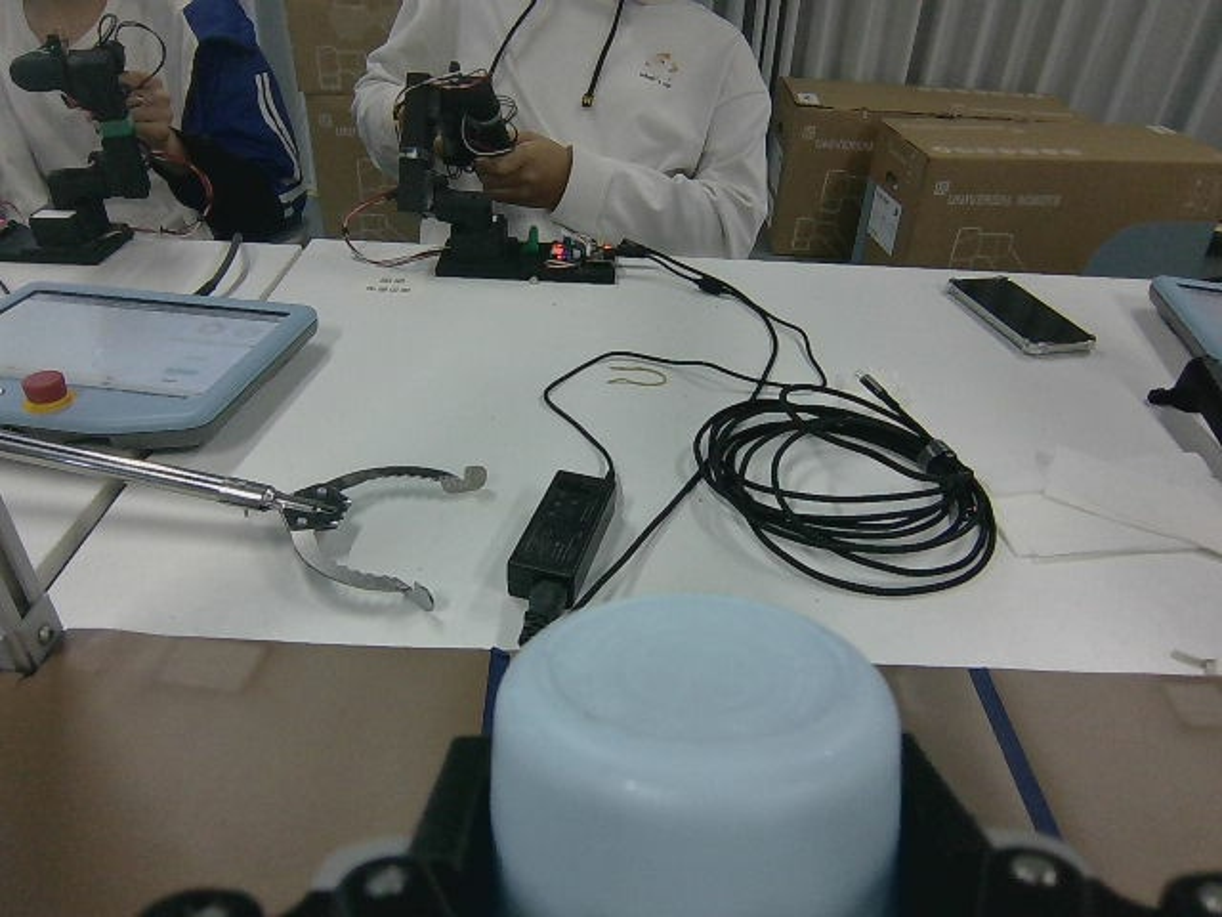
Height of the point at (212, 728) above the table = 75 mm
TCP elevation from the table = 271 mm
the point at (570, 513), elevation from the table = 28 mm
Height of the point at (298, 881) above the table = 75 mm
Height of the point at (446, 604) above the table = 0 mm
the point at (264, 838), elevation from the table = 75 mm
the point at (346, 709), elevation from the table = 75 mm
